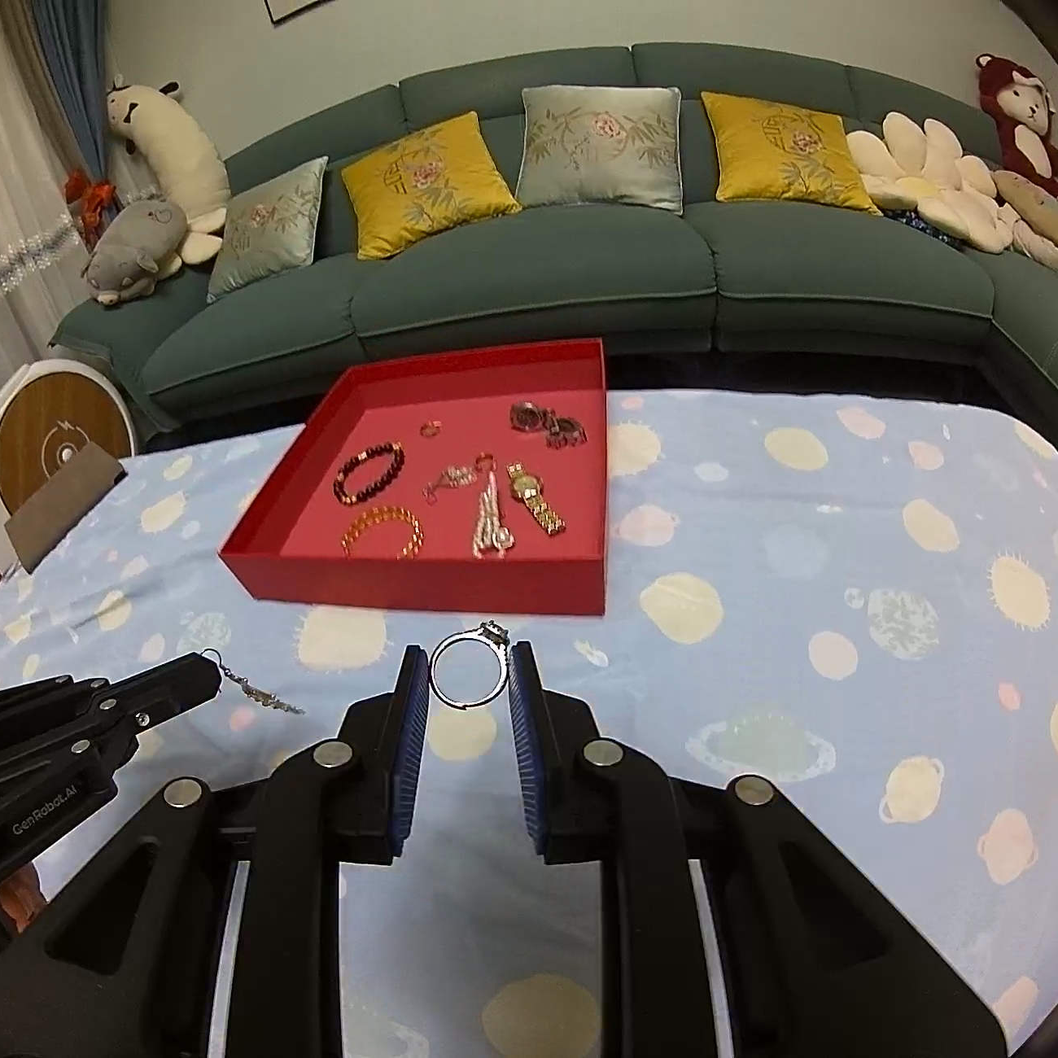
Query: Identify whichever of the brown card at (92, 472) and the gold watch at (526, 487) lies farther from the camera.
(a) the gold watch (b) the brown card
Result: (b)
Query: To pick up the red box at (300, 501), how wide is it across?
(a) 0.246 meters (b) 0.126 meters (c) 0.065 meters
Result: (a)
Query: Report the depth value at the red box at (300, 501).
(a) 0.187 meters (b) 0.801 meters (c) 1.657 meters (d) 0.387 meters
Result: (d)
